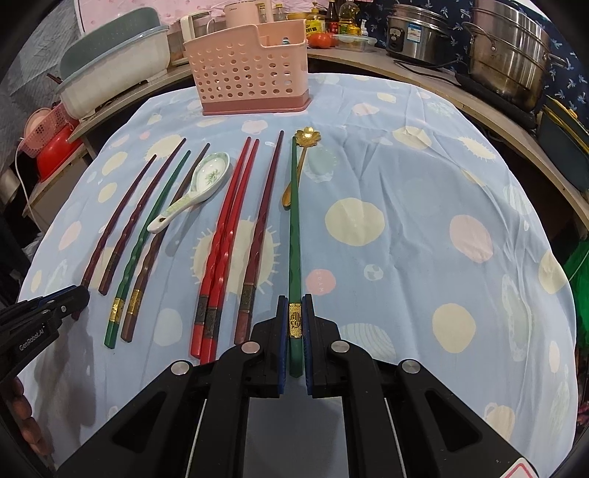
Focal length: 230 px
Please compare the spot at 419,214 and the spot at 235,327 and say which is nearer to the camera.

The spot at 235,327.

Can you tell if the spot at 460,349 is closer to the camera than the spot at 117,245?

Yep

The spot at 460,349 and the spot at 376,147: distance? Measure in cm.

That's roughly 20.2 cm.

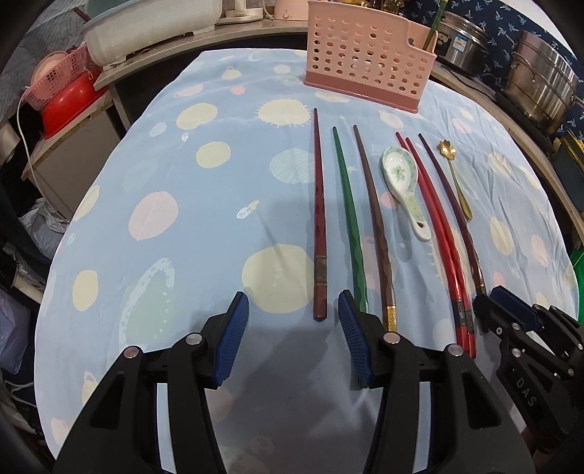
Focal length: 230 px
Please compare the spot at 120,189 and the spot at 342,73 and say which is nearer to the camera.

The spot at 120,189.

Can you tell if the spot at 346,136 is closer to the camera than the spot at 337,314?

Nope

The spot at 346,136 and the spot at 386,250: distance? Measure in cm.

That's roughly 13.5 cm.

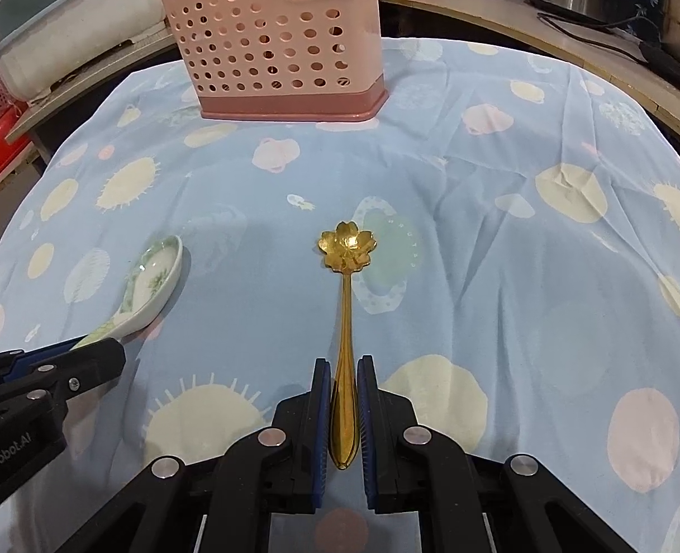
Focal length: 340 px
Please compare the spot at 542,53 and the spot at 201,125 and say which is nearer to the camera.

The spot at 201,125.

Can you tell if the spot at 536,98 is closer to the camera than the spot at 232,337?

Nope

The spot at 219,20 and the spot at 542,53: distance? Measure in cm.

That's roughly 43.0 cm.

